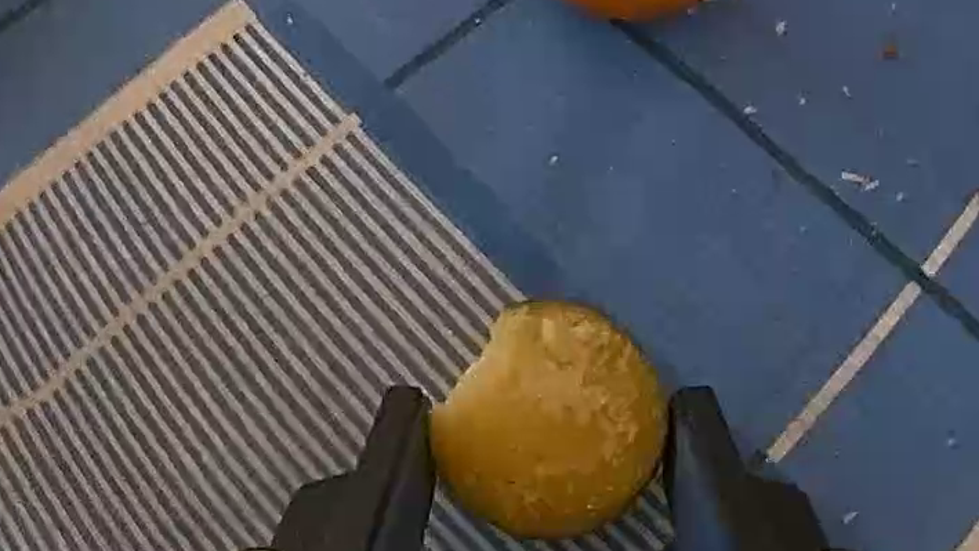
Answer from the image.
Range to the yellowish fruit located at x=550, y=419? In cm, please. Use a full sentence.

The yellowish fruit located at x=550, y=419 lies at roughly 11.1cm from the camera.

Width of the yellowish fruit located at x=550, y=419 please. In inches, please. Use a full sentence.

To grasp the yellowish fruit located at x=550, y=419, the gripper must open about 1.2in.

